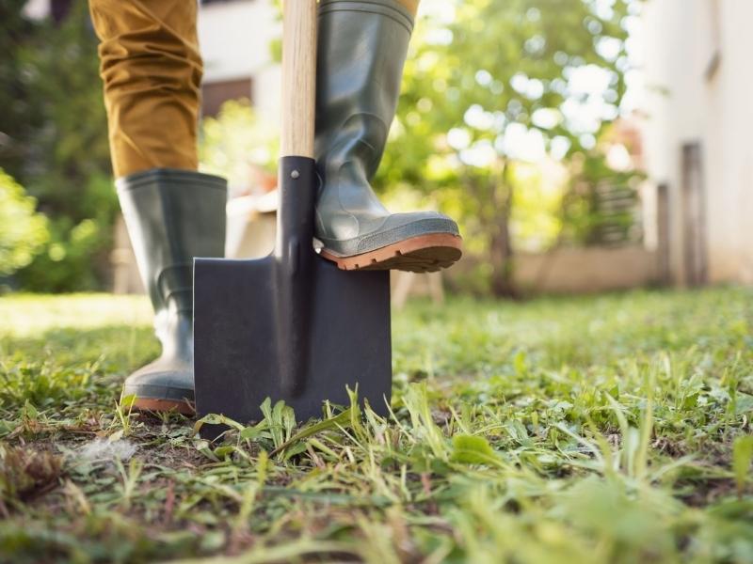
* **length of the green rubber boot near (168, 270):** 0.304 metres.
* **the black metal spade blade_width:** 0.228 metres.
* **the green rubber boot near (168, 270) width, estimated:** 0.109 metres.
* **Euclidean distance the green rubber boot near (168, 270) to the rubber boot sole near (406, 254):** 0.352 metres.
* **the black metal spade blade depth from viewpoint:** 1.120 metres.
